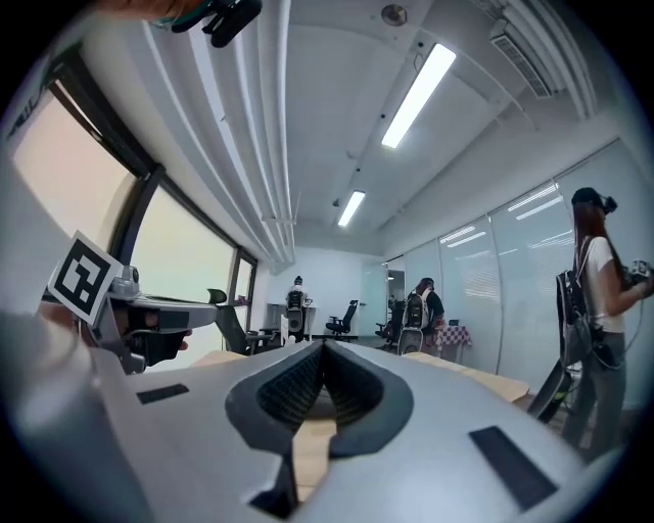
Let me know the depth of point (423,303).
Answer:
About 1.79 m from the camera.
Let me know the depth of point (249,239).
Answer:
About 1.85 m from the camera.
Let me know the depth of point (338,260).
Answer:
About 4.07 m from the camera.
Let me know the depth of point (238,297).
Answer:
About 2.30 m from the camera.
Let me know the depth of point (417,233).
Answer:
About 2.94 m from the camera.
